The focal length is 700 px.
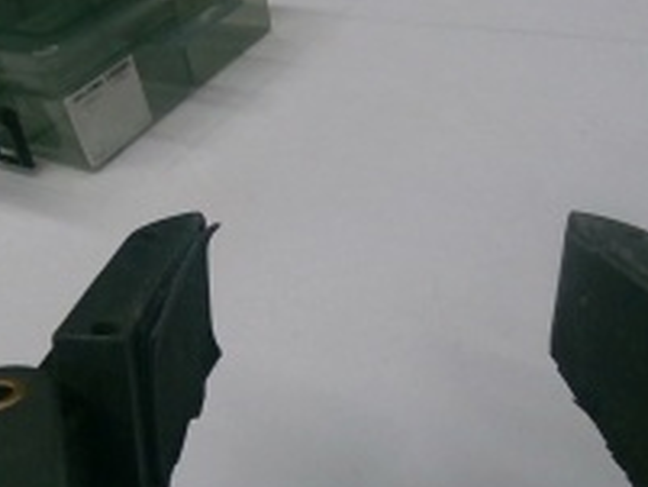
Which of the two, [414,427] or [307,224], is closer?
[414,427]

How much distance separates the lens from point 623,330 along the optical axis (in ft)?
0.273

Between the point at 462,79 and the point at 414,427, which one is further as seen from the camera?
the point at 462,79

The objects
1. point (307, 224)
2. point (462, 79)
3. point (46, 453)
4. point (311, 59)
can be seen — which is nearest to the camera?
point (46, 453)

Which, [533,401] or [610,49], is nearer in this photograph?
[533,401]

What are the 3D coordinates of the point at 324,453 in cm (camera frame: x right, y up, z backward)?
(0.0, -4.7, -15.8)

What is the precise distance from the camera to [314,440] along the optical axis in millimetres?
161

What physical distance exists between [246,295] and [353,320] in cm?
3.3

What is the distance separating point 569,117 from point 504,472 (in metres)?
0.142

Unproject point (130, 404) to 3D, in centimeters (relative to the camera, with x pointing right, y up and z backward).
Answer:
(-2.0, -1.7, -7.4)

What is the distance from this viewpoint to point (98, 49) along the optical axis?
0.247m

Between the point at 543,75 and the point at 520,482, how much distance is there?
0.566 feet

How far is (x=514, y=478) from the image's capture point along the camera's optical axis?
14.7cm

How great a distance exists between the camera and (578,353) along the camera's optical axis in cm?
9.4

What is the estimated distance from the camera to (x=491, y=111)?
0.834 ft

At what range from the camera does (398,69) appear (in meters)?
0.288

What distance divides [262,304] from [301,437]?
1.81 inches

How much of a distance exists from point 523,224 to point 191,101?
153mm

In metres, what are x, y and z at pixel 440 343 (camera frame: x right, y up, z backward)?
(0.029, -0.025, -0.177)

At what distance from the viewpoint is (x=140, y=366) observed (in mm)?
76

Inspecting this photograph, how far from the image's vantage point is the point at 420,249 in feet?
0.671

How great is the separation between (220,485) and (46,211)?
135 mm

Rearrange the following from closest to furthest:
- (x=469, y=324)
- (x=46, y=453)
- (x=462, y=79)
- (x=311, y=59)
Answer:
(x=46, y=453) < (x=469, y=324) < (x=462, y=79) < (x=311, y=59)
